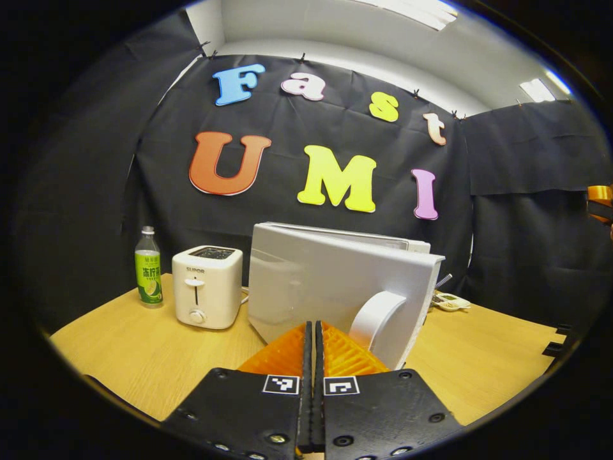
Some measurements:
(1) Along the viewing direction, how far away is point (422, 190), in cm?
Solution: 88.1cm.
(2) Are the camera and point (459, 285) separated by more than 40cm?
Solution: Yes.
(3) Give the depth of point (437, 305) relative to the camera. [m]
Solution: 0.551m.
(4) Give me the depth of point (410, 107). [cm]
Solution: 92.3cm.
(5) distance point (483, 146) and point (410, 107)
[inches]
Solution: 22.4in.
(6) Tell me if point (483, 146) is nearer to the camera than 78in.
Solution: Yes.
